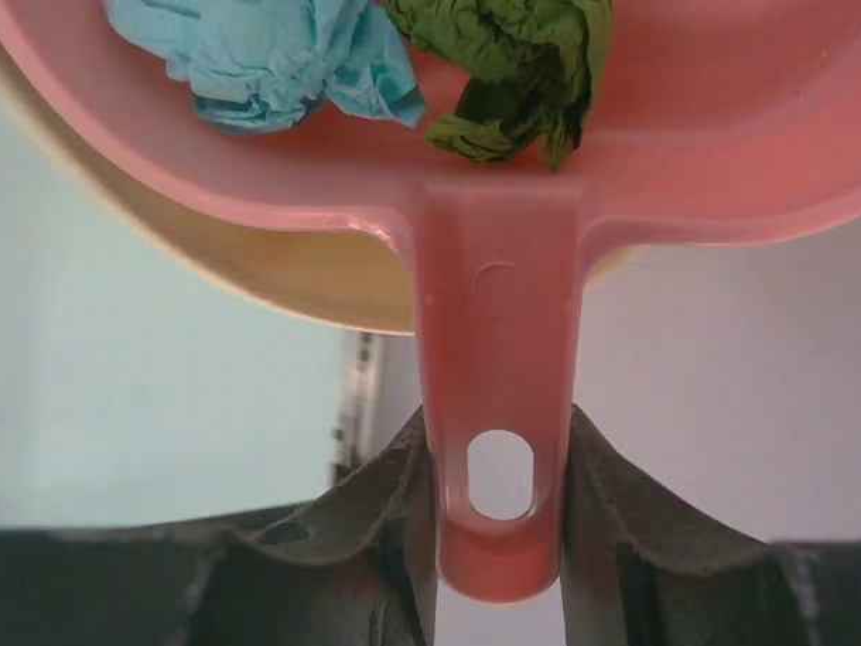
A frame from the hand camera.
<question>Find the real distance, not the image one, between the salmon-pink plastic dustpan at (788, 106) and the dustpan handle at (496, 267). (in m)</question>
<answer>0.056 m</answer>
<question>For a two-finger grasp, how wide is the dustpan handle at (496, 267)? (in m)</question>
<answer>0.025 m</answer>
